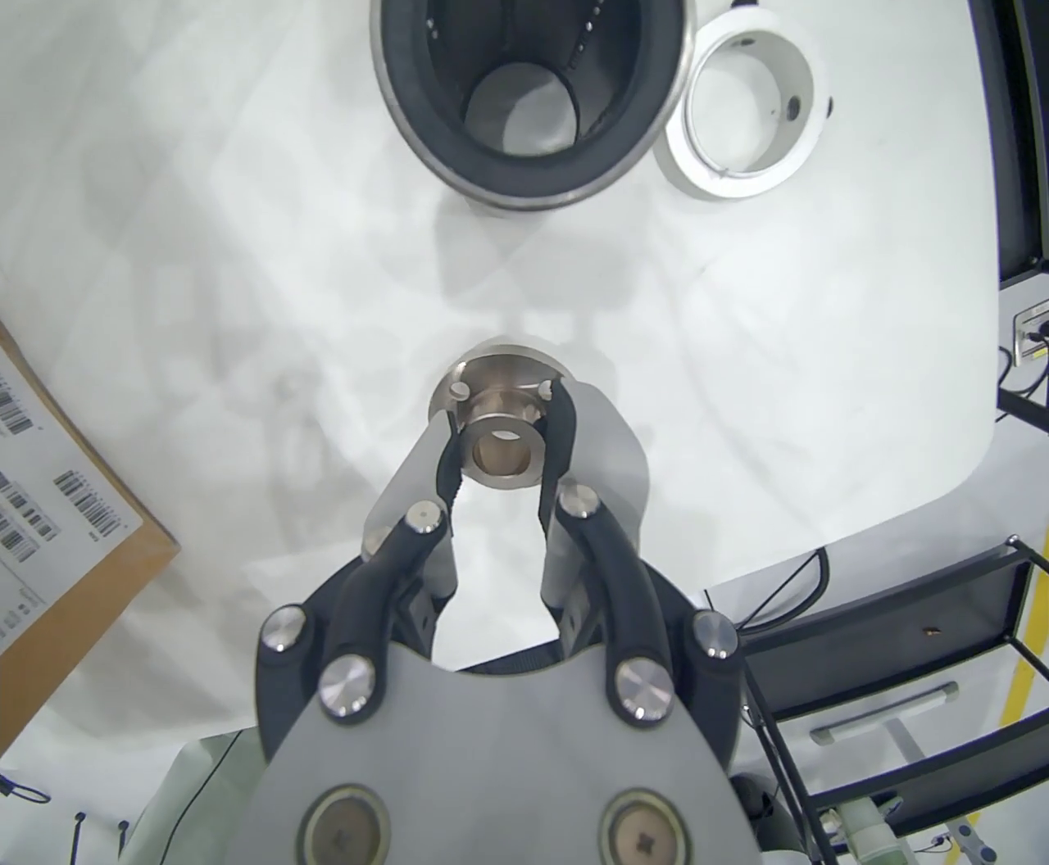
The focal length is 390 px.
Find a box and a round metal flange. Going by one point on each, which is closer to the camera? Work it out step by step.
Box: at (82, 545), depth ≈ 15.9 cm
Round metal flange: at (497, 388), depth ≈ 12.7 cm
Depths: 12.7 < 15.9
Closer to the camera: round metal flange
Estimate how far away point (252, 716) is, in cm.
27.1
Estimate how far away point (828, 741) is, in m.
1.166
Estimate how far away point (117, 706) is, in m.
0.280
